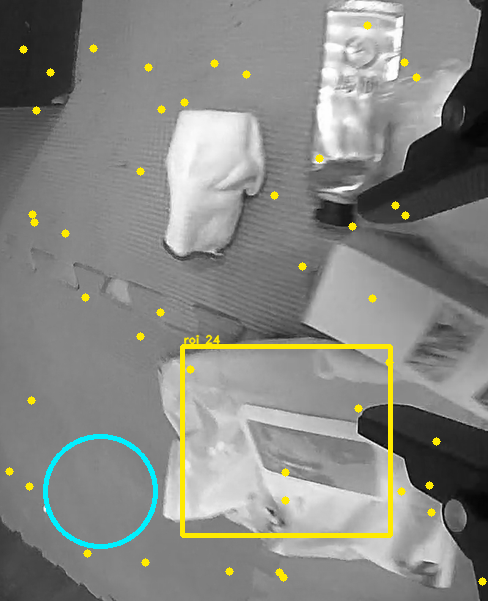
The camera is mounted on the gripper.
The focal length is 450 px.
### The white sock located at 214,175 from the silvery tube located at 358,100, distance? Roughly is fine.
3 inches.

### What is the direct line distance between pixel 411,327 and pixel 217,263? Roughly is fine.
5 inches.

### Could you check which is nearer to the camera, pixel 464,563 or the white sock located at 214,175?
The white sock located at 214,175.

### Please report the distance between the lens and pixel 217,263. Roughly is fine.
10 inches.

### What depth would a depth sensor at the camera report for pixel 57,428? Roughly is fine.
17 inches.

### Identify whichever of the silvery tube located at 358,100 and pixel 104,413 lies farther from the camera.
Pixel 104,413.

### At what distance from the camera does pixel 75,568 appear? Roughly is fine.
22 inches.

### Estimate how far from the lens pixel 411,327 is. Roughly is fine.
6 inches.

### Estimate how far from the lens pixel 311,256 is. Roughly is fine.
9 inches.

